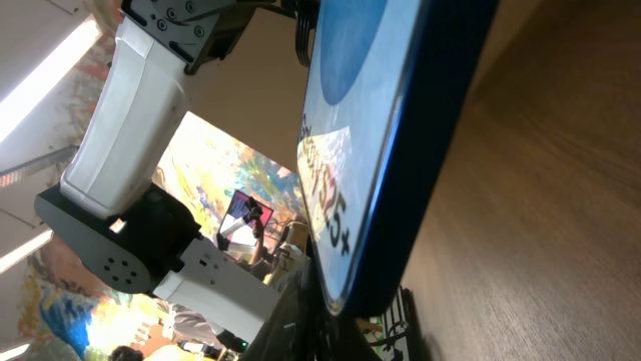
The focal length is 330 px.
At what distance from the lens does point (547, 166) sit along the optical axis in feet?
1.405

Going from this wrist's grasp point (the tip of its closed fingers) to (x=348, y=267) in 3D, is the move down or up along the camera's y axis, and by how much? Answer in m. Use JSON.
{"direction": "up", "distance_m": 0.023}

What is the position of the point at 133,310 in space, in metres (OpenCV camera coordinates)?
(-1.675, 1.183, 2.935)

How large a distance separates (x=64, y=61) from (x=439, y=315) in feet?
8.017

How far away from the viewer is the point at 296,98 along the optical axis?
2.618 ft

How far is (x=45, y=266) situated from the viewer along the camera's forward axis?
284.9 centimetres

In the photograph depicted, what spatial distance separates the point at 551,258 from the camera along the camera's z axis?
355 mm

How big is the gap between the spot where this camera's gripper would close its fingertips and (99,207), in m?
0.280

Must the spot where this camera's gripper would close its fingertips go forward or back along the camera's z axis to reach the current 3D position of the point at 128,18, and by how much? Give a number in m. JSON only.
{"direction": "forward", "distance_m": 0.117}

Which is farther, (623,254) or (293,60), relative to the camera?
(293,60)

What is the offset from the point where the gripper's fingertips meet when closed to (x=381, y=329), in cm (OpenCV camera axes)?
(10.9, 22.3, 46.6)

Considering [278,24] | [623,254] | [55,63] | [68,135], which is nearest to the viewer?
[623,254]

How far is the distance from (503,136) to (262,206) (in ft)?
7.503

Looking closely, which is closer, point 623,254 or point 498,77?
point 623,254

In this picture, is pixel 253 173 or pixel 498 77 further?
pixel 253 173

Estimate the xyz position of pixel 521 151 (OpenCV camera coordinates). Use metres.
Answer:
(0.310, -0.043, 0.493)

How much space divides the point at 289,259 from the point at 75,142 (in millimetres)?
1912

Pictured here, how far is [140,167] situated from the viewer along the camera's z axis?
0.279m

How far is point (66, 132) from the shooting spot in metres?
2.500

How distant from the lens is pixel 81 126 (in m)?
2.463

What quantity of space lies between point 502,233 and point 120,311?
11.222 feet

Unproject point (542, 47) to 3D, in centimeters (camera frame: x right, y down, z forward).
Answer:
(40.5, -23.9, 58.1)

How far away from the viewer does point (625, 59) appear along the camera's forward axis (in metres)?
0.400

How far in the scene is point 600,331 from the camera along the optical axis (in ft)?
0.914

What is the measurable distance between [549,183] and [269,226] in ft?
7.946

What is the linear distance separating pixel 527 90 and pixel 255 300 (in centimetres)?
55.4

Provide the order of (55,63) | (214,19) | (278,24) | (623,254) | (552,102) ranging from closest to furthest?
1. (214,19)
2. (623,254)
3. (552,102)
4. (278,24)
5. (55,63)
